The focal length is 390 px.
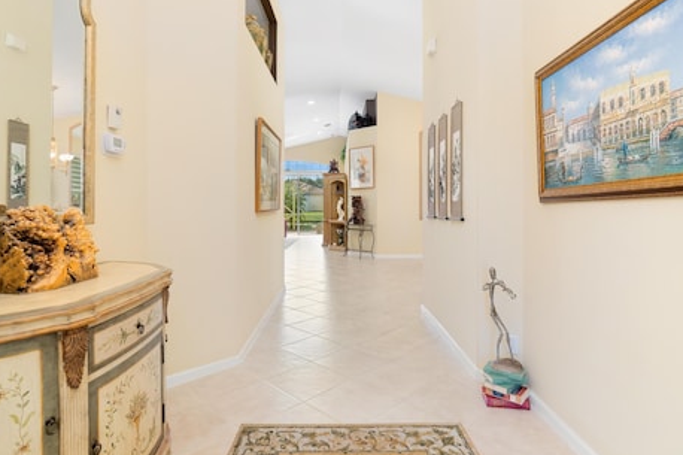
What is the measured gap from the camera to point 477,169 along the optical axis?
8.55ft

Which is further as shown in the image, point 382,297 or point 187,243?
point 382,297

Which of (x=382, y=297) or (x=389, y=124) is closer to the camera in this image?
(x=382, y=297)

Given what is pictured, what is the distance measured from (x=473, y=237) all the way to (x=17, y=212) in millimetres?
2425

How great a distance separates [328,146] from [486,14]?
464 inches

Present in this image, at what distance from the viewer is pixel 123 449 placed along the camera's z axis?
1.37 meters

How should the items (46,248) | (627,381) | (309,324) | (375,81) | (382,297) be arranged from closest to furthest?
1. (46,248)
2. (627,381)
3. (309,324)
4. (382,297)
5. (375,81)

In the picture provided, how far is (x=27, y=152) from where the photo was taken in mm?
1456

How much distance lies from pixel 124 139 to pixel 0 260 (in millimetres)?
1118

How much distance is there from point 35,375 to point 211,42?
7.30 feet

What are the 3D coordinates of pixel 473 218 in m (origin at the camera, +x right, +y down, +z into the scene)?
(0.89, -0.07, 2.67)

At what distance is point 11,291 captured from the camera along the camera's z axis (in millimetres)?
1251

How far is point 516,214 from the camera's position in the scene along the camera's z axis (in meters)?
2.49

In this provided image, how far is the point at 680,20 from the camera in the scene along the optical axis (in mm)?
1279

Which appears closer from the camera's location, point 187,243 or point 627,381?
point 627,381

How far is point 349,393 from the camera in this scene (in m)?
2.50

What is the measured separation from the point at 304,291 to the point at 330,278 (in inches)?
40.4

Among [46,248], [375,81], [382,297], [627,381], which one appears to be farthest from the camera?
[375,81]

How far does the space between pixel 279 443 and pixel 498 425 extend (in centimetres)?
115

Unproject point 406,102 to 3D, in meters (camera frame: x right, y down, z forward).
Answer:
(1.38, -2.70, 8.25)

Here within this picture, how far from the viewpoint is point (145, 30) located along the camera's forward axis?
231 centimetres

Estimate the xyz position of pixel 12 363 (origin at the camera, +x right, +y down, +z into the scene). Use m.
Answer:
(-0.86, 0.35, 1.02)

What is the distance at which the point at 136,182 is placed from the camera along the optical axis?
7.54 feet
